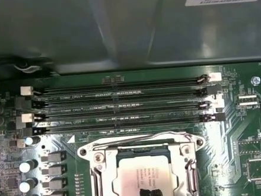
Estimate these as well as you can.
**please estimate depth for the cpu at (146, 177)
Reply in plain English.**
Estimated at 7.0 in.

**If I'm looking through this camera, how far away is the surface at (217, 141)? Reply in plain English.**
I'd estimate 7.4 in.

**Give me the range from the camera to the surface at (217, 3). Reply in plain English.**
Looks like 3.8 in.

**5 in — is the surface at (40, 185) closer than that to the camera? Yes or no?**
no

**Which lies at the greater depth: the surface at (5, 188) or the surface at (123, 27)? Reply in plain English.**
The farther one is the surface at (5, 188).

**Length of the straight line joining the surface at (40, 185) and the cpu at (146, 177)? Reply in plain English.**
About 3.3 in apart.

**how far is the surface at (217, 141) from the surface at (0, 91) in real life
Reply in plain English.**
My estimate is 7.2 in.

